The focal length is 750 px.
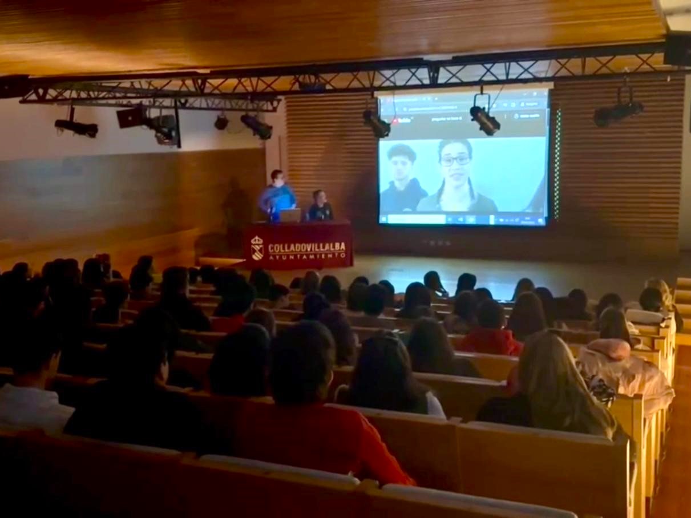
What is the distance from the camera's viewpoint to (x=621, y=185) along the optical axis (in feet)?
35.3

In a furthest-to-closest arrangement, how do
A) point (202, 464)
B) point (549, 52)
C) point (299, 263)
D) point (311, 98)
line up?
point (311, 98) → point (299, 263) → point (549, 52) → point (202, 464)

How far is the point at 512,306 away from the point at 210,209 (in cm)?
642

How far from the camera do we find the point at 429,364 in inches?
142

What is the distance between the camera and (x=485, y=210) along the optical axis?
11285 millimetres

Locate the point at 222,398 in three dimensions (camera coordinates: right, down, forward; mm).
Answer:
(-433, 492, 2620)

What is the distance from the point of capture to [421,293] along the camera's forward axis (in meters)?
5.27

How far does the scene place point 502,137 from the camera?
36.3 ft

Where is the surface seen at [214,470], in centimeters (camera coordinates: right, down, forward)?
(-37, 60, 210)

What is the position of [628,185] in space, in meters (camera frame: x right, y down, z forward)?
(4.03, -1.05, 10.73)

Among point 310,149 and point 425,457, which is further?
point 310,149

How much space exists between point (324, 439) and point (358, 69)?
5.83m

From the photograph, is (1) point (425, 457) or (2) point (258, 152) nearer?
(1) point (425, 457)

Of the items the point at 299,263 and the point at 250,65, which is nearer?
the point at 250,65

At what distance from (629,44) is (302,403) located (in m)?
5.33

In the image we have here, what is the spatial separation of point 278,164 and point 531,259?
4640 mm

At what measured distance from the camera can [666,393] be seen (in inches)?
152

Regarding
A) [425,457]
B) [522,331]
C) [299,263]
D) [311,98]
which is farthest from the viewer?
[311,98]

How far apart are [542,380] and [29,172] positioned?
7.26 meters

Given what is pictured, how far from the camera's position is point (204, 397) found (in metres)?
2.66

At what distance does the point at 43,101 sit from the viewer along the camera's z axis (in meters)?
8.12

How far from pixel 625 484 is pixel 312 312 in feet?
7.81

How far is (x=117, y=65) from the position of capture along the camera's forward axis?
7349 mm
